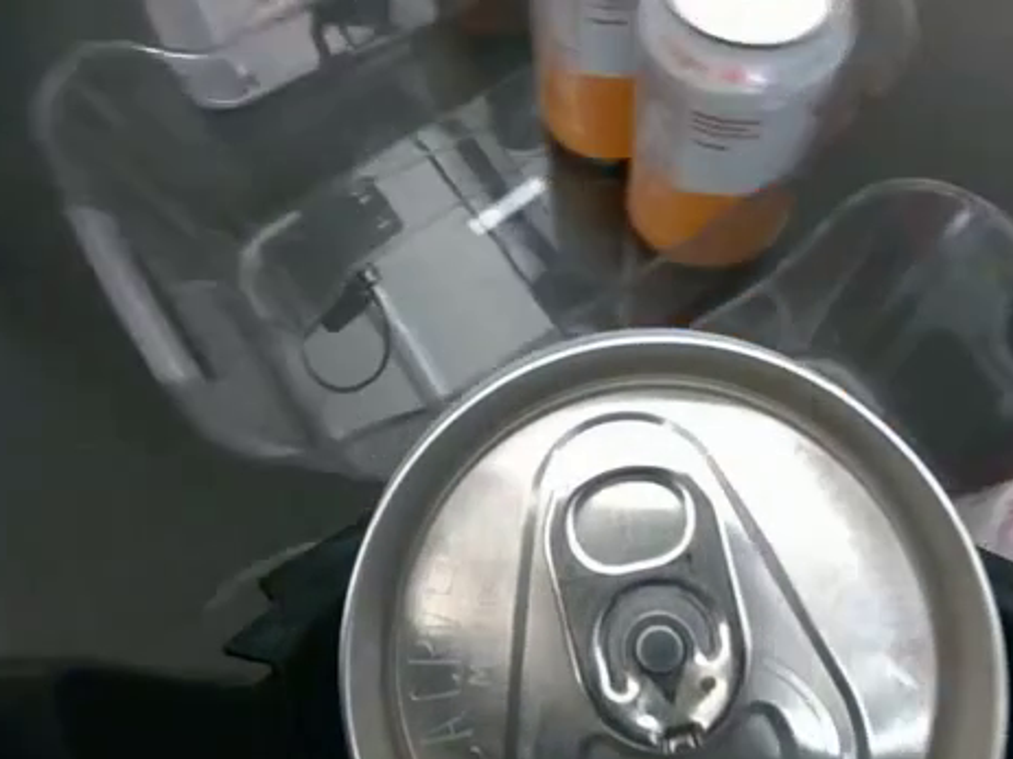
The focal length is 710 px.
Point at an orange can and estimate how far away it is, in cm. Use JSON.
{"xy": [738, 66], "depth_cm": 20.0}
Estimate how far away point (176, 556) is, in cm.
28.4
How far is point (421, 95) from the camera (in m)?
0.35
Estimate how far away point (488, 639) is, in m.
0.07
